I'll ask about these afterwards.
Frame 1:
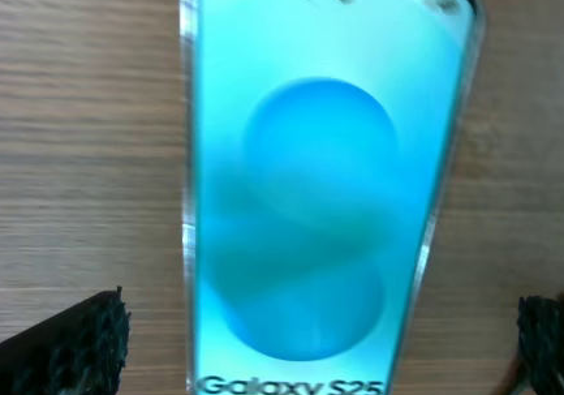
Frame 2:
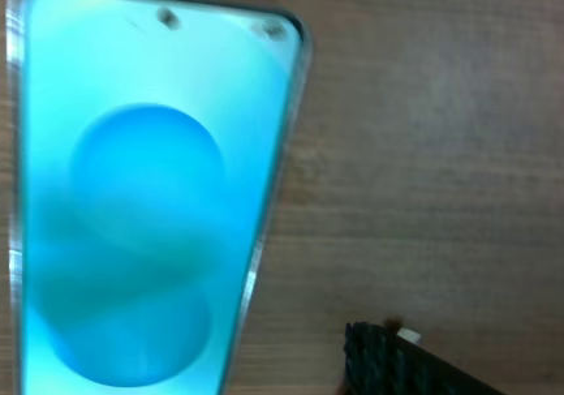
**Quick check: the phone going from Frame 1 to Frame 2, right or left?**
left

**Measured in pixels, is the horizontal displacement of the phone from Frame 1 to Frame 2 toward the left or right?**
left

